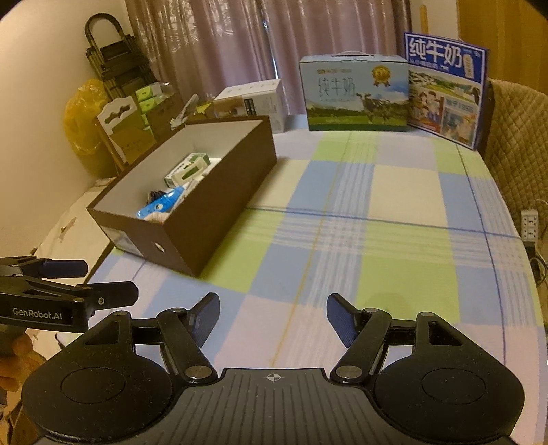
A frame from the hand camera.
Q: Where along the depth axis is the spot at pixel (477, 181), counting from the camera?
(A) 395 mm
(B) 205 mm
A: (A)
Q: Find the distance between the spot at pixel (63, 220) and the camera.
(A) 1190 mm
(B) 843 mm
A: (A)
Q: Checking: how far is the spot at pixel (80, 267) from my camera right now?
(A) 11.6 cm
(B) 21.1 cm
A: (B)
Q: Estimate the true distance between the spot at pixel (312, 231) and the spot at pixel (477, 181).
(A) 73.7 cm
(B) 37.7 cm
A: (B)
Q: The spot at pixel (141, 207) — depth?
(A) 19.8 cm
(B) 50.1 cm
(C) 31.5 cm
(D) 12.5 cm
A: (B)
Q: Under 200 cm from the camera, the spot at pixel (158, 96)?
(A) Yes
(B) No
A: (A)
